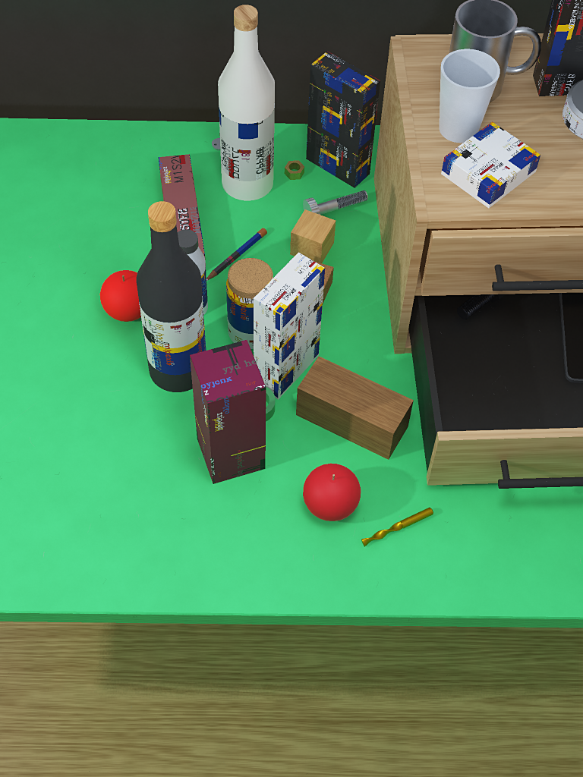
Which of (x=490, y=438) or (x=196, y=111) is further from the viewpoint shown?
(x=196, y=111)

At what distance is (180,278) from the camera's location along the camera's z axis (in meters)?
1.306

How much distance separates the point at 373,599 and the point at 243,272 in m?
0.432

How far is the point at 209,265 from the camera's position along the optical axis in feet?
5.219

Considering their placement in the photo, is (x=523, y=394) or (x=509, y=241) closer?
(x=509, y=241)

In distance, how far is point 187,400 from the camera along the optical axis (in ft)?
4.814

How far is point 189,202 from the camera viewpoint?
1606 millimetres

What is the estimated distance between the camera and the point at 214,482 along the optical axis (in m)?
1.398

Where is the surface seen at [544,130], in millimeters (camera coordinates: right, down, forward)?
(307, -313, 1385)

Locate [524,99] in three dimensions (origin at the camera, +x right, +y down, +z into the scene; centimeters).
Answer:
(28.9, -35.7, 141.4)

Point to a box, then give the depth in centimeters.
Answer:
(229, 410), 127.5 centimeters

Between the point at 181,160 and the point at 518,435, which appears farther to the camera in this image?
the point at 181,160

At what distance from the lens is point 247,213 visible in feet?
5.401

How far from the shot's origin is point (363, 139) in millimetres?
1606

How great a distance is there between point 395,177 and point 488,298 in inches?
8.17

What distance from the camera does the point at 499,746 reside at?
2022 millimetres

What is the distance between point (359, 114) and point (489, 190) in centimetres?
33.5

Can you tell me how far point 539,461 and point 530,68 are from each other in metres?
0.500
